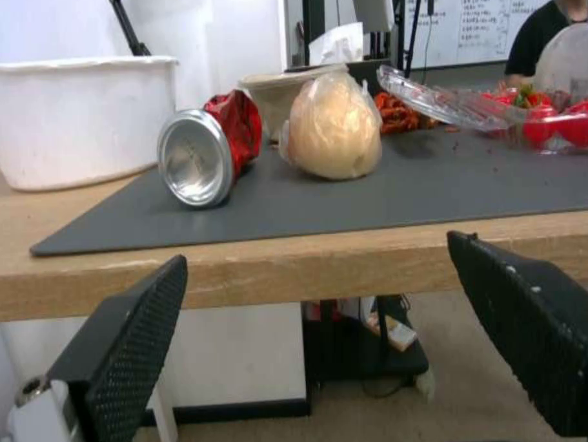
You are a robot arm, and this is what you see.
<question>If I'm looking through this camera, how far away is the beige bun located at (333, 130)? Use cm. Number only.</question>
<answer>24.6</answer>
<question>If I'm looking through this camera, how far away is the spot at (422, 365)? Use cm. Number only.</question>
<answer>109.3</answer>
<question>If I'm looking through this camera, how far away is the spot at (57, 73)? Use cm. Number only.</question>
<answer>28.3</answer>
